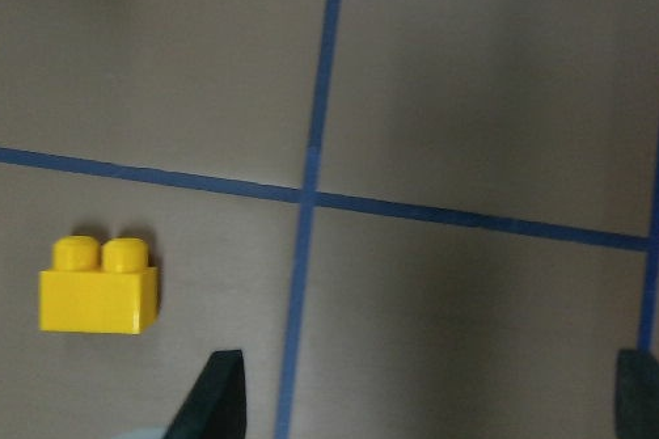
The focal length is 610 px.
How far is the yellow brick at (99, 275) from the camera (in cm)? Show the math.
Real span ~ 5.9 cm
Edge pixels: (98, 333), (101, 243)
Span in the image = sqrt((101 - 98)**2 + (333 - 243)**2) = 90 px
Distance = focal length * real span / span in the image = 610 * 5.9 / 90 = 40.0 cm
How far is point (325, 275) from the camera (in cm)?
41.3
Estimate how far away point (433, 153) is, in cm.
41.5
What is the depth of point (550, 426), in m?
0.41
